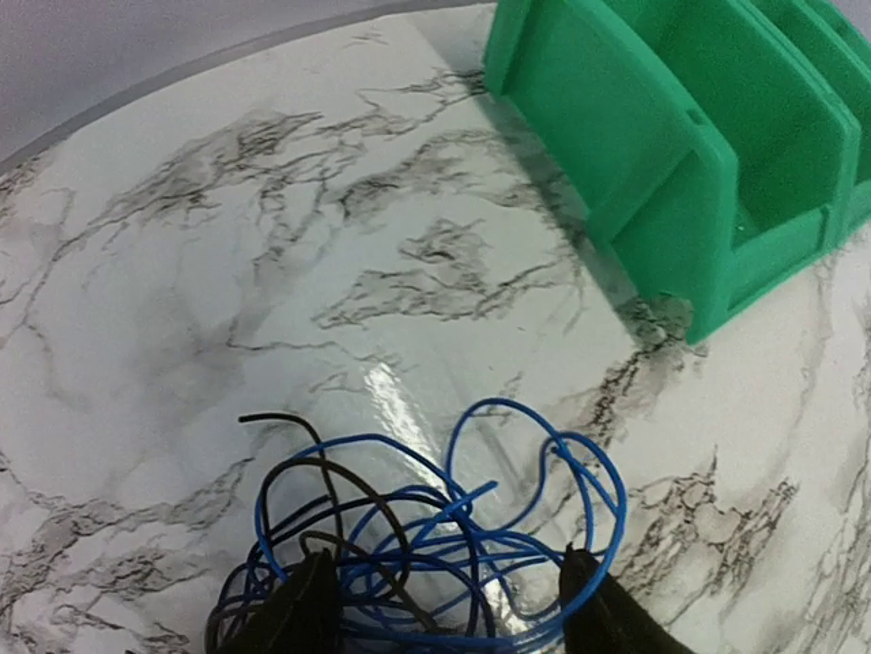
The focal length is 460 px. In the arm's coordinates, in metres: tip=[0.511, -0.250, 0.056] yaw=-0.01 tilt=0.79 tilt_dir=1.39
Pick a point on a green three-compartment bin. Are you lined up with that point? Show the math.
Green three-compartment bin: at (702, 121)
Spot straight below the gripper: (426, 552)
Offset right in the picture ~ 0.073 m
Offset up in the picture ~ 0.113 m
Picture right, in the arm's axes = (cos(yaw), sin(yaw)) = (cos(-0.01), sin(-0.01)) = (1.000, -0.010)
Picture up, in the arm's axes = (-sin(yaw), cos(yaw)) = (0.010, 1.000)
Move = offset right * picture right + offset up * picture up = 0.073 * (1.000, -0.010) + 0.113 * (0.010, 1.000) = (0.074, 0.112) m
Target = tip + move = (0.511, -0.250) + (0.074, 0.112) = (0.585, -0.138) m
Length of the move = sqrt(0.074**2 + 0.112**2) = 0.134 m
Lined up (within 0.02 m)? 0.134 >= 0.02, so no
